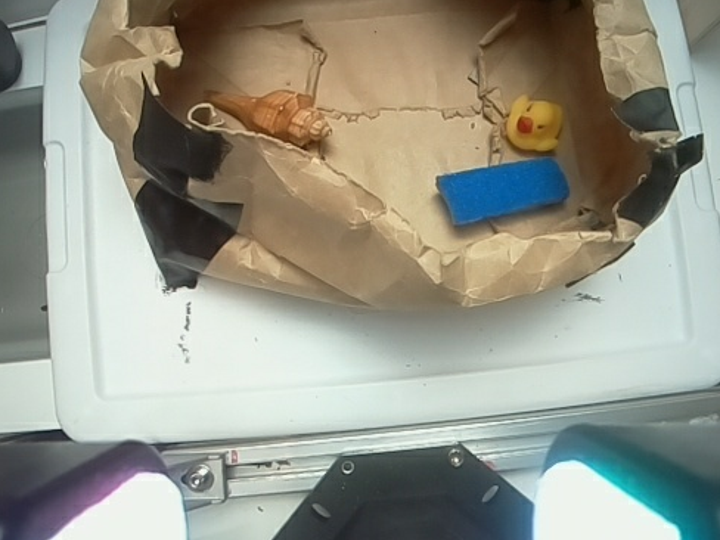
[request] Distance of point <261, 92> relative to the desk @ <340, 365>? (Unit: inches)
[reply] 7.0
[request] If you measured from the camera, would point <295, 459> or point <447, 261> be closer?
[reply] point <447, 261>
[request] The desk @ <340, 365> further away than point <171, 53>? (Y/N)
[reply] Y.
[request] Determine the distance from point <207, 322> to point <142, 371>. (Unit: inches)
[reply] 1.9
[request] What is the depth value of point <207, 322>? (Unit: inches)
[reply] 11.5
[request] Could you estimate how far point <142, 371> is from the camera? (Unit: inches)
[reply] 11.3
